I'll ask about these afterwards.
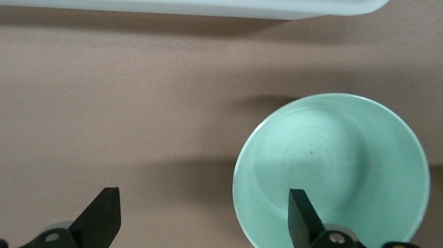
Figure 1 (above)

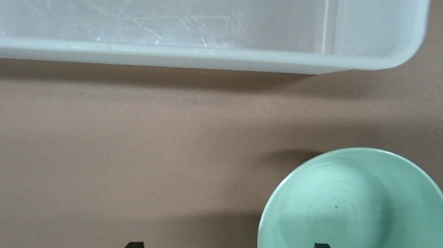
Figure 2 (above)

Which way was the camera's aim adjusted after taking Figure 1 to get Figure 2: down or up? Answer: up
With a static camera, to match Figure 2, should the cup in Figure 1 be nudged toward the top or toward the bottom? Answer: toward the bottom
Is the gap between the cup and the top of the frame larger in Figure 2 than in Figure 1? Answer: yes
